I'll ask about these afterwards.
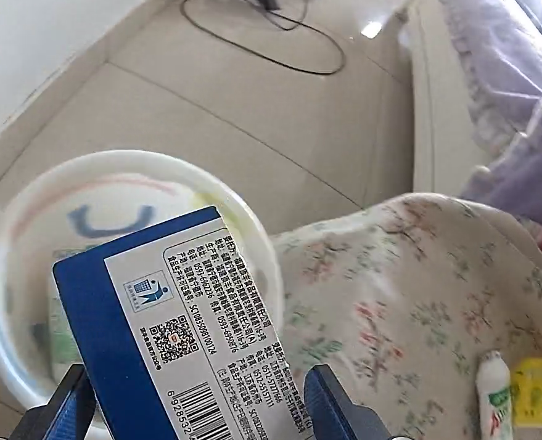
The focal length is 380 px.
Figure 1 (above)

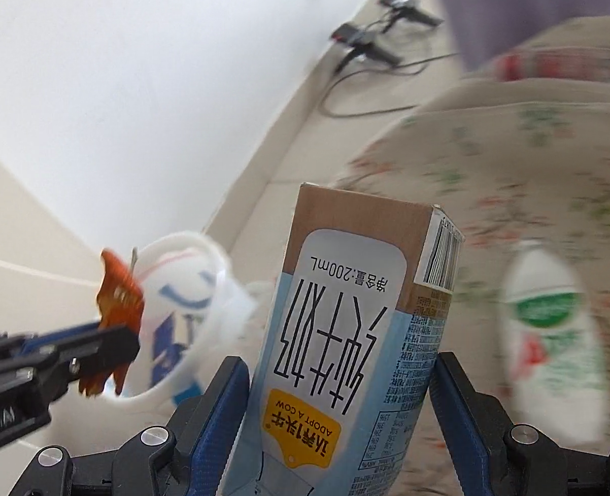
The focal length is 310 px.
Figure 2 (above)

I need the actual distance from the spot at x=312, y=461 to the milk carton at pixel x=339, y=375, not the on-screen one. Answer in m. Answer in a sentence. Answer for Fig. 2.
The straight-line distance between the spot at x=312, y=461 and the milk carton at pixel x=339, y=375 is 0.030 m.

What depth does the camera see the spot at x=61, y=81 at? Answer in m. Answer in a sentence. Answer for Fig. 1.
Measured from the camera, the spot at x=61, y=81 is 0.526 m away.

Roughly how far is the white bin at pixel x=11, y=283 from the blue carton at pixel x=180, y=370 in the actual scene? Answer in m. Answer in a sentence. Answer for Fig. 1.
As the crow flies, the white bin at pixel x=11, y=283 to the blue carton at pixel x=180, y=370 is 0.183 m.

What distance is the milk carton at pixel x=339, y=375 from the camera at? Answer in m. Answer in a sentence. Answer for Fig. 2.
The milk carton at pixel x=339, y=375 has a depth from the camera of 0.085 m.

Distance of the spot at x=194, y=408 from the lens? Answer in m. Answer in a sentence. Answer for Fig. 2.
From where the picture was taken, the spot at x=194, y=408 is about 0.084 m away.

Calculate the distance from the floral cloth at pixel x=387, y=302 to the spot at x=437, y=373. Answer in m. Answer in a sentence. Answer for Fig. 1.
As the crow flies, the floral cloth at pixel x=387, y=302 to the spot at x=437, y=373 is 0.085 m.

